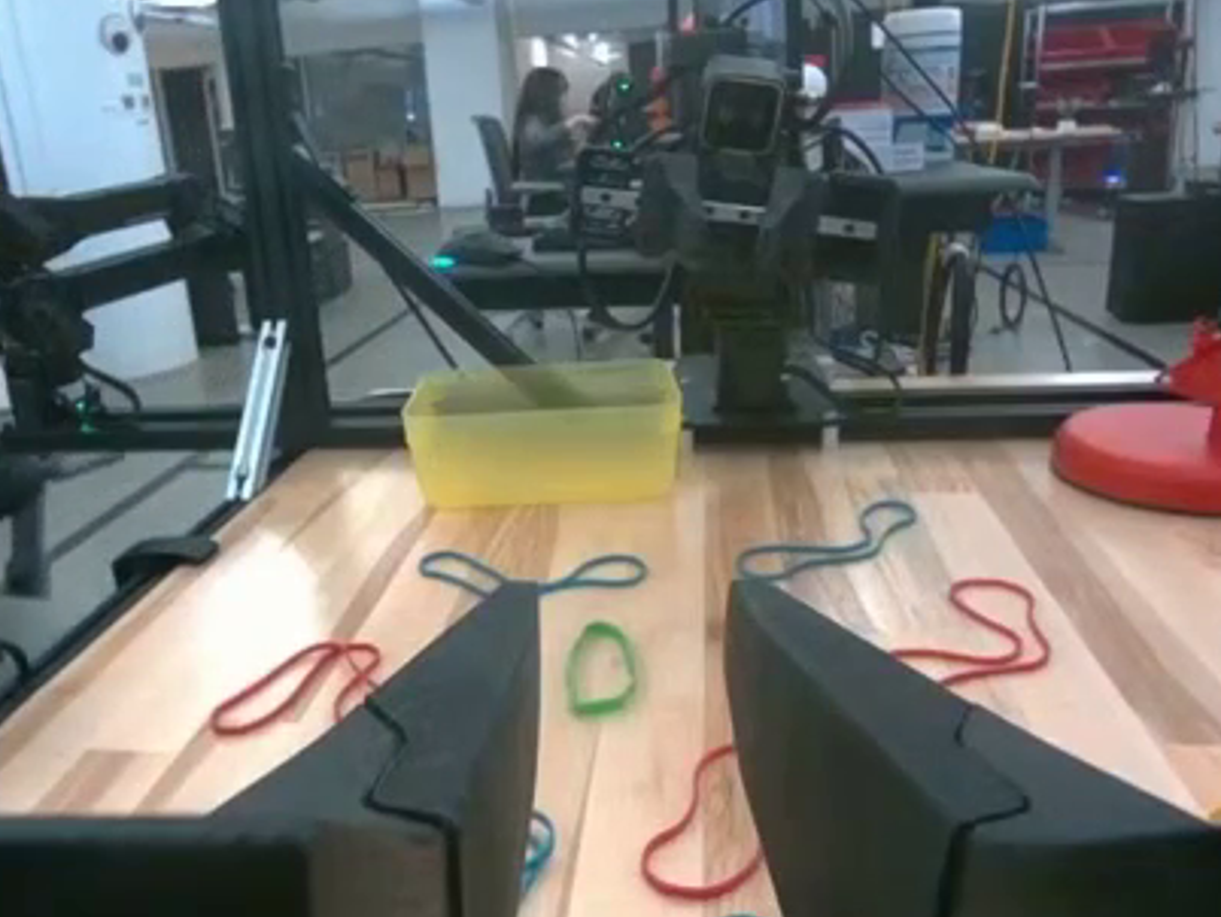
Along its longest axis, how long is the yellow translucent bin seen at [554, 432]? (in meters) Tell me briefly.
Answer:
Tip to tip, the yellow translucent bin seen at [554, 432] measures about 0.176 m.
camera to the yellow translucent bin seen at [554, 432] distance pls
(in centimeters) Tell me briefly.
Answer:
Along the camera's viewing axis, the yellow translucent bin seen at [554, 432] is 64.5 cm out.
